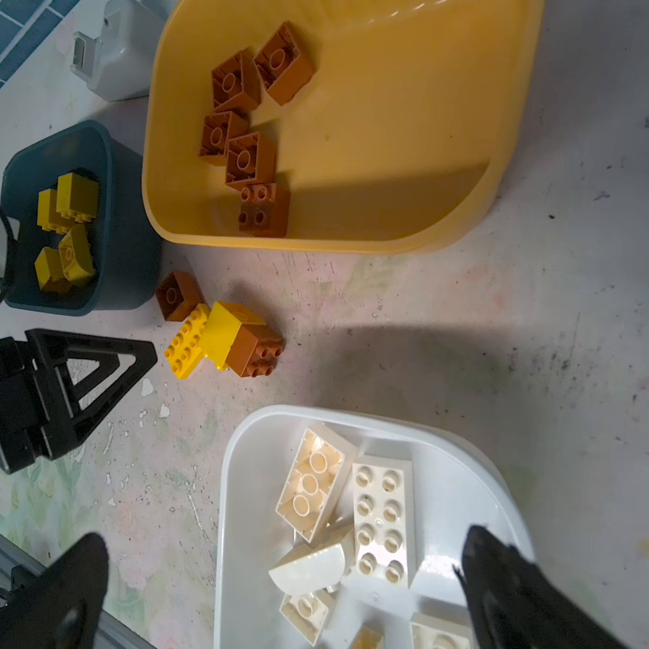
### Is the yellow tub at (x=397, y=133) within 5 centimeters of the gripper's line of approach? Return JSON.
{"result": false}

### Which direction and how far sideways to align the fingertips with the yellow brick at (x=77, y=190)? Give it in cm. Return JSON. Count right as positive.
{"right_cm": -22.4}

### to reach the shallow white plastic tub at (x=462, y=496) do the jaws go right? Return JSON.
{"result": true}

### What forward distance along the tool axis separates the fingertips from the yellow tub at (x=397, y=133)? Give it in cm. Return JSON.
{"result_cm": 19.9}

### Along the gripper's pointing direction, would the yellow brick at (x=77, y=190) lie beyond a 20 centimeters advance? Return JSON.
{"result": true}

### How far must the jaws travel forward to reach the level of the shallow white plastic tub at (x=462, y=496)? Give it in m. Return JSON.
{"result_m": 0.086}

